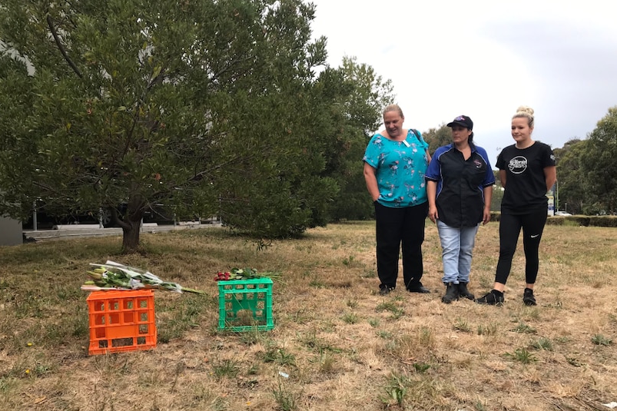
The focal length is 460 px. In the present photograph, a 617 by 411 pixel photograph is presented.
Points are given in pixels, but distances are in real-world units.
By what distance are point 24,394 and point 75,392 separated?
23cm

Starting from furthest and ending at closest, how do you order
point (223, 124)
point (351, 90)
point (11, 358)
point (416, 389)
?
1. point (351, 90)
2. point (223, 124)
3. point (11, 358)
4. point (416, 389)

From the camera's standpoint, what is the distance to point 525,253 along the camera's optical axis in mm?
4314

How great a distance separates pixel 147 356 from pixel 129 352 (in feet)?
0.42

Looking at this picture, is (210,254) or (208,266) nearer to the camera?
(208,266)

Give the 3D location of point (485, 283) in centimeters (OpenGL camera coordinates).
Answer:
(207, -90, -533)

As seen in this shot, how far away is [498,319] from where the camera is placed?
11.8 ft

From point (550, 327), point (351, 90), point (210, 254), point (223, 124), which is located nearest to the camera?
point (550, 327)

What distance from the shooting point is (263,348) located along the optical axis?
287cm

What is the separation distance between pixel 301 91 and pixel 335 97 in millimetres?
2433

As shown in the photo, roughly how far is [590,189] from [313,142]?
97.5ft

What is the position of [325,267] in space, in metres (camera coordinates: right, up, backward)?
(0.25, -0.91, -6.68)

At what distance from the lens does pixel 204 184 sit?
593 cm

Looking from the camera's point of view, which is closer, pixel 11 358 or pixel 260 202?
pixel 11 358

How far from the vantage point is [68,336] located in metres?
3.09

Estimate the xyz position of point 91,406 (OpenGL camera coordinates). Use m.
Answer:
(-0.99, -0.91, -2.09)

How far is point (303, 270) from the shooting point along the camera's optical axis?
251 inches

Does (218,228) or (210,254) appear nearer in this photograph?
(210,254)

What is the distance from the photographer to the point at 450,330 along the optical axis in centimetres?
331

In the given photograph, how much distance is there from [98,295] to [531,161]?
364cm

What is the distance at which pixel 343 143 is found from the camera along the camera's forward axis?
1718 cm

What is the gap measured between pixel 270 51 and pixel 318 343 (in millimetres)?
5003

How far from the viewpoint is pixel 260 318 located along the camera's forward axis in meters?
3.56
